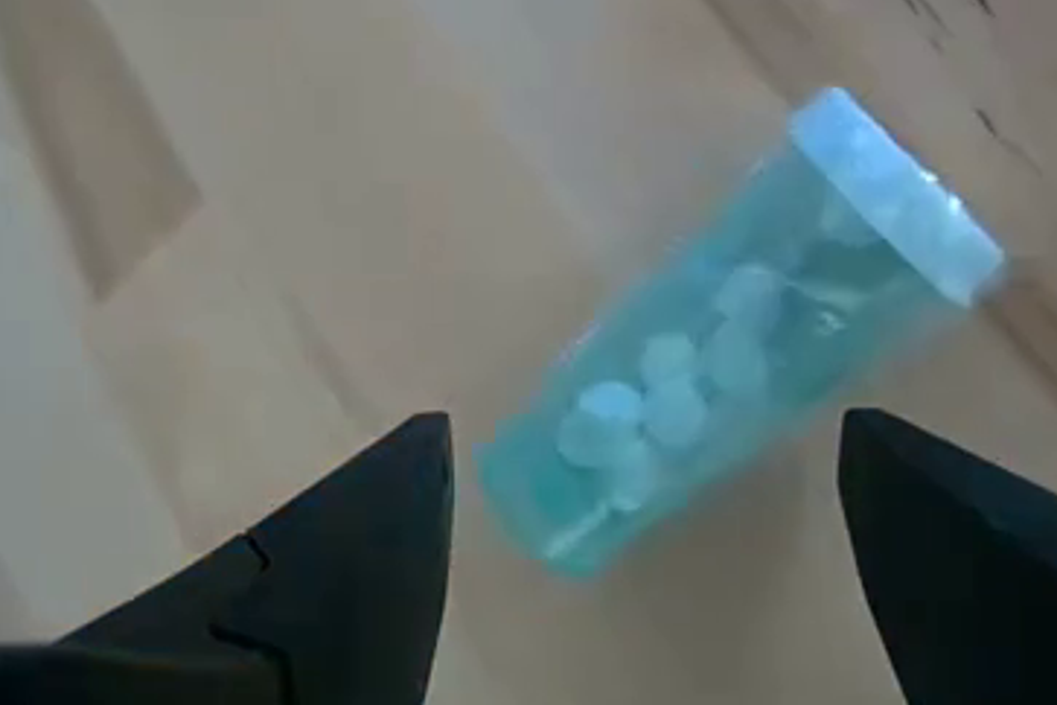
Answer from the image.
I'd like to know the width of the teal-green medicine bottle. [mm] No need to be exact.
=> 25 mm
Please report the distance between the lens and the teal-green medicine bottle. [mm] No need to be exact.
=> 97 mm
